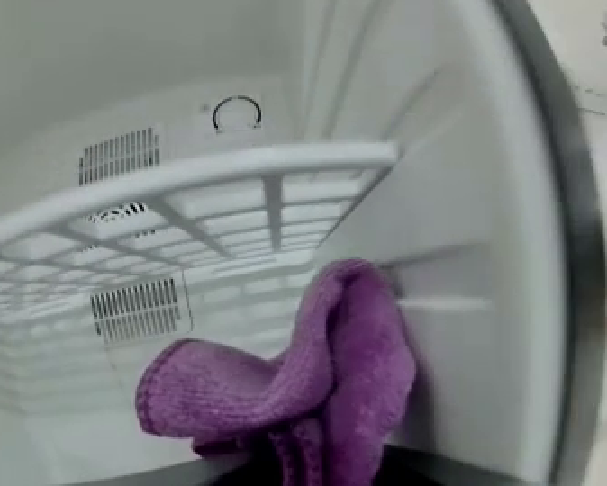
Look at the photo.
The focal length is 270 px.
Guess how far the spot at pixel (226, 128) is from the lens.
It's about 0.254m away.
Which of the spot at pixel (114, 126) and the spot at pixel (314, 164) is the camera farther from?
The spot at pixel (114, 126), by depth.
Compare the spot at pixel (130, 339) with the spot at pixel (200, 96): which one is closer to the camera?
Pretty sure it's the spot at pixel (130, 339).
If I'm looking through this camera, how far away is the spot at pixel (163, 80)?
Approximately 0.253m.
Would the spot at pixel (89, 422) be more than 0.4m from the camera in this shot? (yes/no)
no
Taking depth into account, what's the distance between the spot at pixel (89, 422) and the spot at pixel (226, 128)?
Somewhere around 0.319m.
